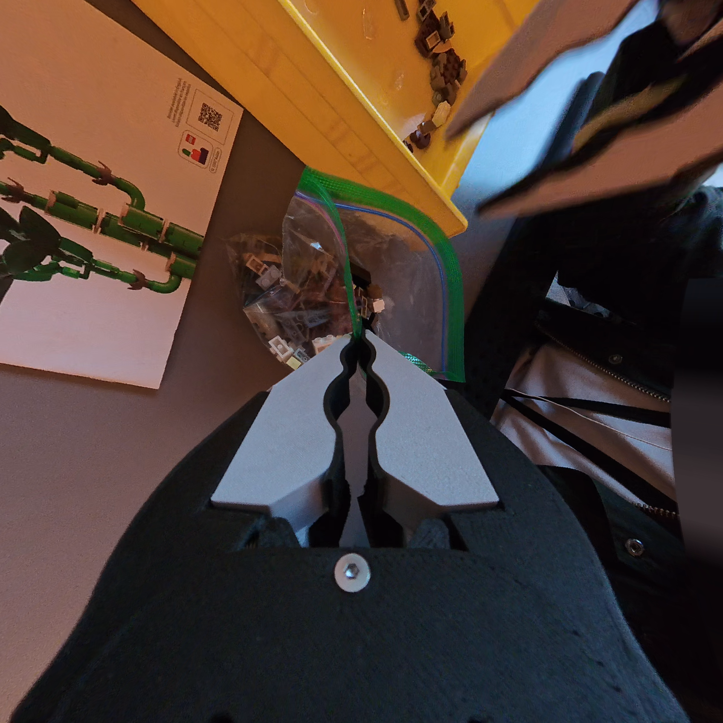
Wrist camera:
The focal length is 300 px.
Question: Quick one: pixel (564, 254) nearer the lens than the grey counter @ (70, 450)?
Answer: no

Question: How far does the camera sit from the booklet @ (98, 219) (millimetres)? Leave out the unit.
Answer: 176

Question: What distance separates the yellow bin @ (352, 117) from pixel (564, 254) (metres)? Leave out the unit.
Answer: 0.337

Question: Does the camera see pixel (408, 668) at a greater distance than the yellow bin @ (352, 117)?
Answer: no

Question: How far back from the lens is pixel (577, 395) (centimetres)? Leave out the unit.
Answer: 35.4

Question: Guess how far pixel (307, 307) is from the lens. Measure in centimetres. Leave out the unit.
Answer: 19.6

